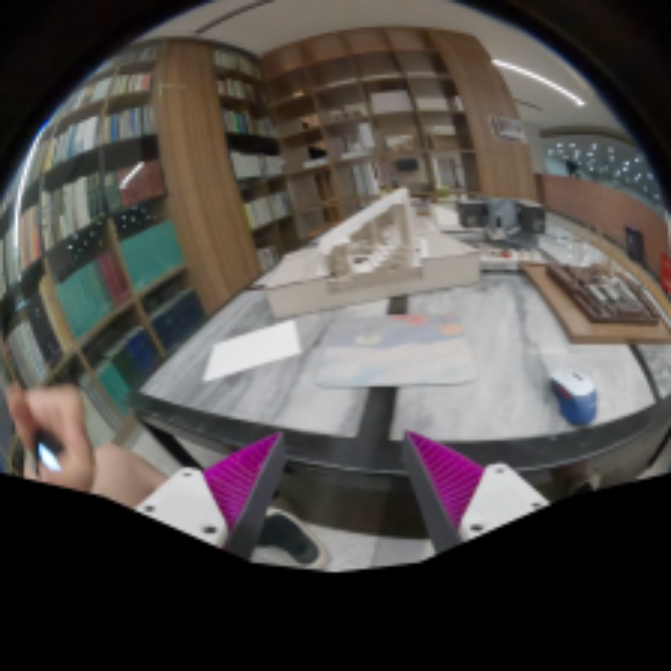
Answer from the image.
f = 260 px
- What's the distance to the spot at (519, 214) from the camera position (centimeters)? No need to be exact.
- Approx. 63 centimeters.
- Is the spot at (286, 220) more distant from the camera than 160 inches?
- No.
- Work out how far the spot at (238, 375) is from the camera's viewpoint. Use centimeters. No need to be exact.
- Approx. 47 centimeters.
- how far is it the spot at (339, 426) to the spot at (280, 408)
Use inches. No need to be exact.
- Approx. 4 inches.
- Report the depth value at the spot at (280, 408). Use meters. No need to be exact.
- Approx. 0.38 meters.
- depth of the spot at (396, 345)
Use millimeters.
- Approx. 457 millimeters.
